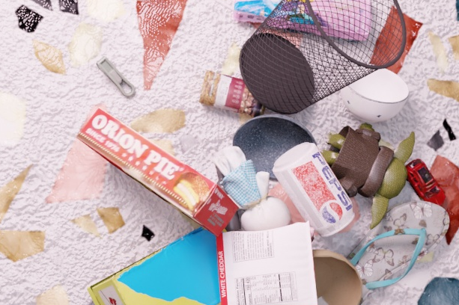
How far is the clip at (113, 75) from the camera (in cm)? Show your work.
Endpoints: (99, 60), (133, 96)
True span ≈ 8.0 cm
Span in the image = sqrt((133 - 99)^2 + (96 - 60)^2) = 50 px
Focal length ≈ 690 px
Depth = focal length * true span / span in the image = 690 * 8.0 / 50 = 110.4 cm
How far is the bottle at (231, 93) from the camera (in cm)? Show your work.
Endpoints: (200, 92), (264, 108)
True span ≈ 10.6 cm
Span in the image = sqrt((264 - 200)^2 + (108 - 92)^2) = 66 px
Depth = focal length * true span / span in the image = 690 * 10.6 / 66 = 110.8 cm
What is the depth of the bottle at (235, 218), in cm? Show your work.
Endpoints: (219, 168), (228, 231)
True span ≈ 10.3 cm
Span in the image = sqrt((228 - 219)^2 + (231 - 168)^2) = 64 px
Depth = focal length * true span / span in the image = 690 * 10.3 / 64 = 111.0 cm
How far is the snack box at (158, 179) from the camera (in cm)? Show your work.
Endpoints: (86, 119), (231, 219)
True span ≈ 26.2 cm
Span in the image = sqrt((231 - 86)^2 + (219 - 119)^2) = 176 px
Depth = focal length * true span / span in the image = 690 * 26.2 / 176 = 102.7 cm
